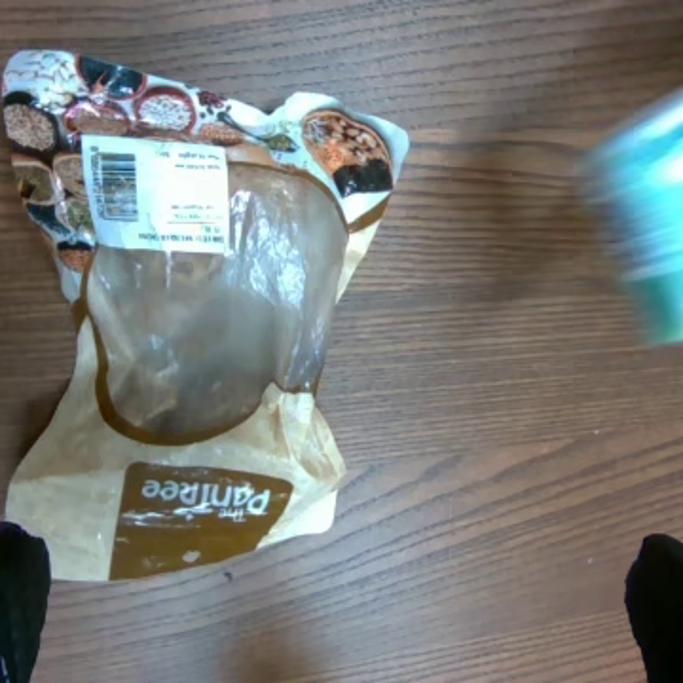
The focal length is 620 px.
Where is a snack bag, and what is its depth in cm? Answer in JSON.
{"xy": [205, 200], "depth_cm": 21.9}
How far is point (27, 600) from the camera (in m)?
0.095
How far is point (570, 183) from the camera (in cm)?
30.6
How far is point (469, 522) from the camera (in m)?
0.345
